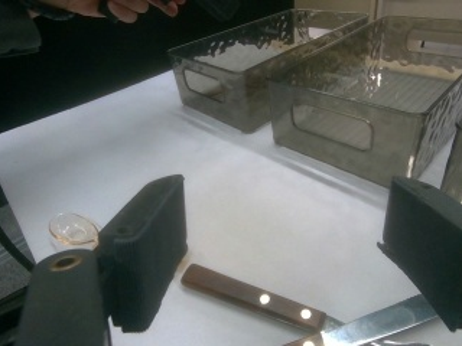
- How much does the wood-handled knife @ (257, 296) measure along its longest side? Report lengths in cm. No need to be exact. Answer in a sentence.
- In the real world, the longest dimension of the wood-handled knife @ (257, 296) is about 10 centimetres.
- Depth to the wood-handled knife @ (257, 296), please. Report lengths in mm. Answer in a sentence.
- The distance from the camera to the wood-handled knife @ (257, 296) is 199 millimetres.
